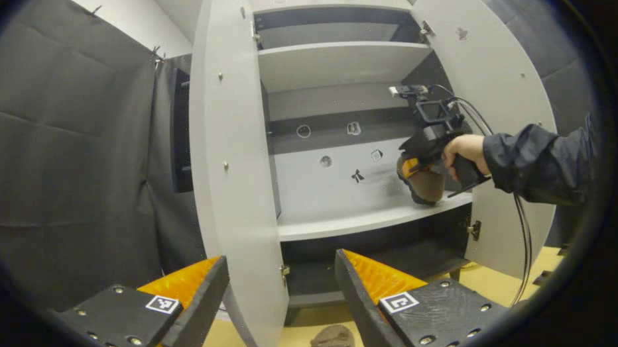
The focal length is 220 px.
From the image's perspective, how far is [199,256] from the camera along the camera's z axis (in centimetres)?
90.7

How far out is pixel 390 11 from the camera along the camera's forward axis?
0.46 meters

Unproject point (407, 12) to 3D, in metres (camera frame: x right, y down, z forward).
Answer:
(0.363, -0.571, 0.443)

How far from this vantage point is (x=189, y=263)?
0.89m

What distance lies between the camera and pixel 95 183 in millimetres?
543

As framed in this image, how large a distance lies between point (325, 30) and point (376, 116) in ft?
1.27

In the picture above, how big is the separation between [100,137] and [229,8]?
89.1 centimetres

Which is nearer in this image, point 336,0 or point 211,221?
point 211,221

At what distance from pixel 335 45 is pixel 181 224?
1.08 meters

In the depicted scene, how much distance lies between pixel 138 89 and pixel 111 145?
1.504ft

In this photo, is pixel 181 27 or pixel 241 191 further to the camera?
pixel 181 27

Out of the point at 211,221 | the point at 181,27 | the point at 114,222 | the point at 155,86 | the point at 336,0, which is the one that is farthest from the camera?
the point at 181,27

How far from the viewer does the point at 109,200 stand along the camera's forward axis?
0.61 metres

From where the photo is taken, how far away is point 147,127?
915 mm

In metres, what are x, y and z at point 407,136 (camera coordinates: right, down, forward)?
(0.362, -0.142, 0.703)

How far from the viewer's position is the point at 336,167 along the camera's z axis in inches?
27.29

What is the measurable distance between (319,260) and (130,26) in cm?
259.6

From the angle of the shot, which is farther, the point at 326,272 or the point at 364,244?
the point at 364,244

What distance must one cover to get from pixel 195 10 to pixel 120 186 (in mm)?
2773

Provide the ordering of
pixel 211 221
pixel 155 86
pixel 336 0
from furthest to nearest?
pixel 155 86 → pixel 336 0 → pixel 211 221

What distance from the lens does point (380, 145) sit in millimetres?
697

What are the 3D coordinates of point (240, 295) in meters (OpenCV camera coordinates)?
(-0.058, 0.135, 0.163)

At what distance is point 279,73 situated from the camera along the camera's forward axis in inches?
21.67
